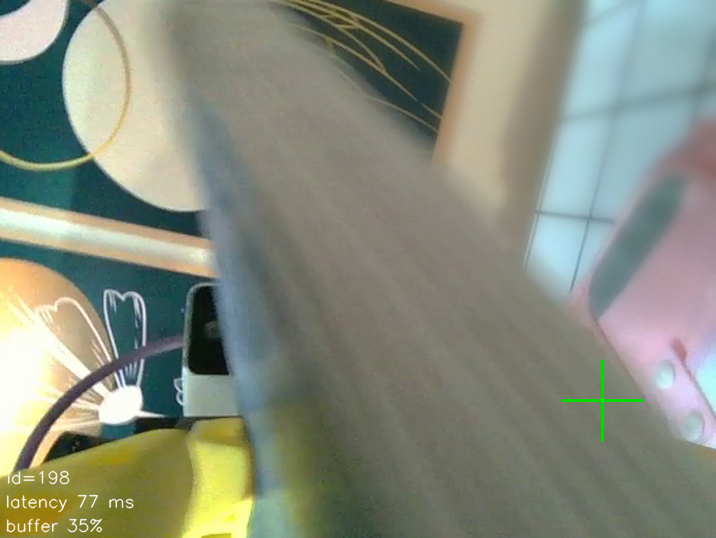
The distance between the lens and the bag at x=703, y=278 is 27.0cm.
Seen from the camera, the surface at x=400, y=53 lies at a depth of 60.6cm.
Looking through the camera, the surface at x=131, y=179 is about 59.3cm away.
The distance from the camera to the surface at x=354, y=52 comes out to 60.1cm.
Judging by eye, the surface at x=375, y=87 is 61.0cm from the camera.
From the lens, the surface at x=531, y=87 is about 62.8cm away.
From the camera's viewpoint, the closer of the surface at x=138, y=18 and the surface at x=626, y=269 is the surface at x=626, y=269.
